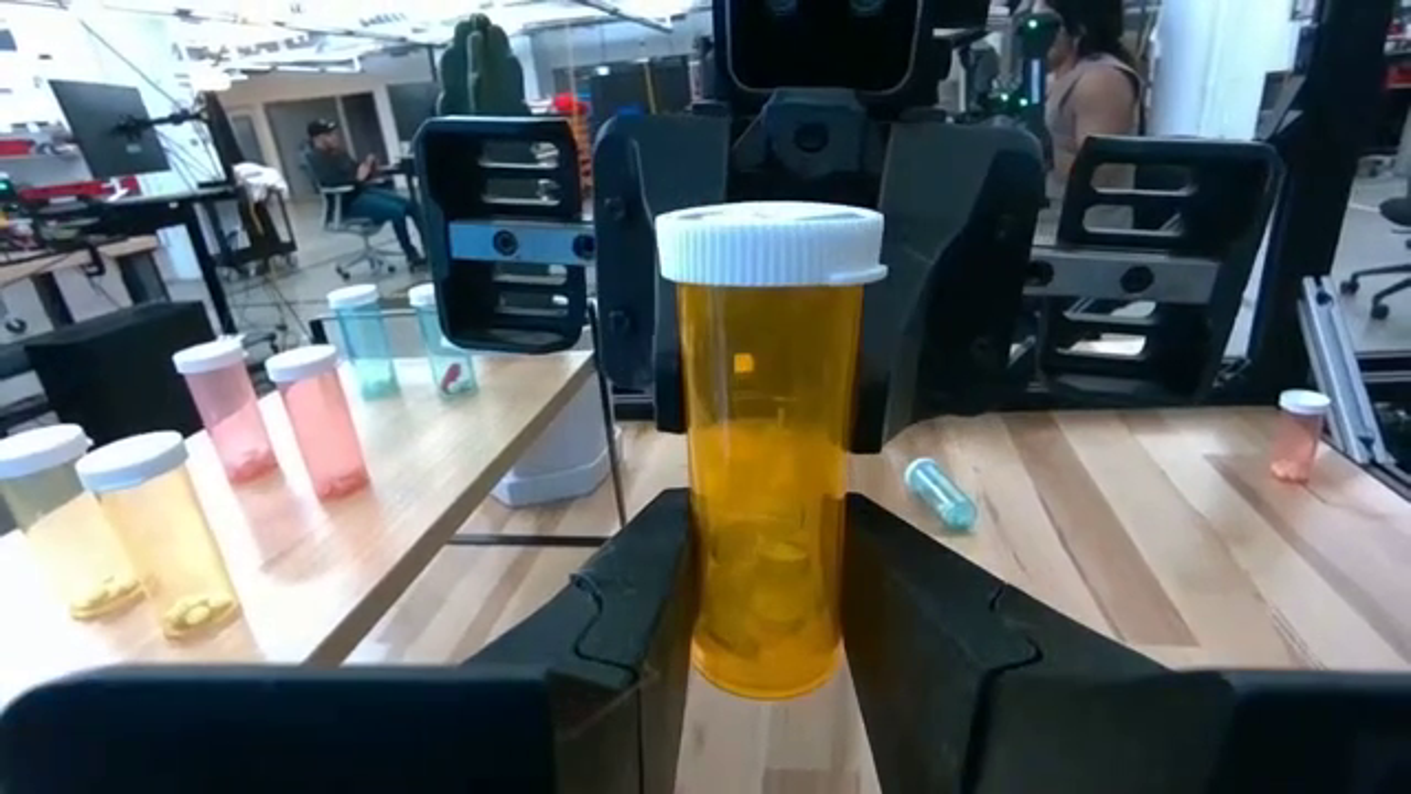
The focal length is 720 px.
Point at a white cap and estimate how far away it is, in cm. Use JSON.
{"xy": [757, 243], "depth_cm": 7.6}
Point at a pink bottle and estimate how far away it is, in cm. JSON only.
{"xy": [300, 367], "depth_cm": 28.4}
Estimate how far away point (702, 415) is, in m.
0.087
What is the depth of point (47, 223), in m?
3.007
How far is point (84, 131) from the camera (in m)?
3.156
